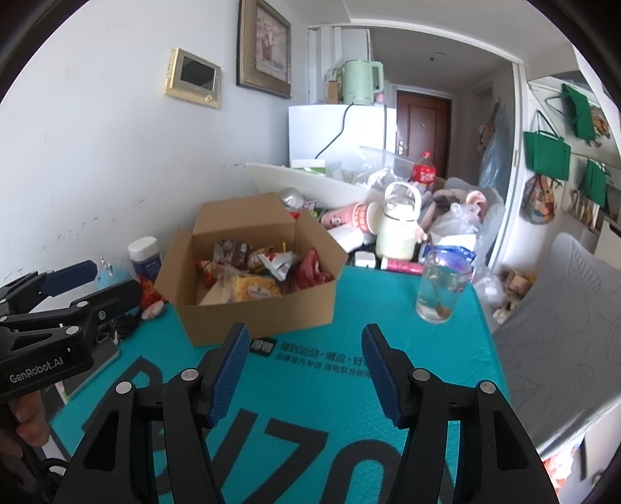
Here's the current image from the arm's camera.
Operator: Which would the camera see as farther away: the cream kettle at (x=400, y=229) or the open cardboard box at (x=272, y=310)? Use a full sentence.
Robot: Between the cream kettle at (x=400, y=229) and the open cardboard box at (x=272, y=310), the one lying at greater depth is the cream kettle.
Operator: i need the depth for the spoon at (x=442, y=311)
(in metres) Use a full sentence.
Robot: The spoon at (x=442, y=311) sits 0.355 m from the camera.
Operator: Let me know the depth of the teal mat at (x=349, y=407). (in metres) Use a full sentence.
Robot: From where the picture was taken, the teal mat at (x=349, y=407) is about 0.252 m away.
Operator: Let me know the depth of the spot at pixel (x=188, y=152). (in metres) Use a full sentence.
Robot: The depth of the spot at pixel (x=188, y=152) is 0.589 m.
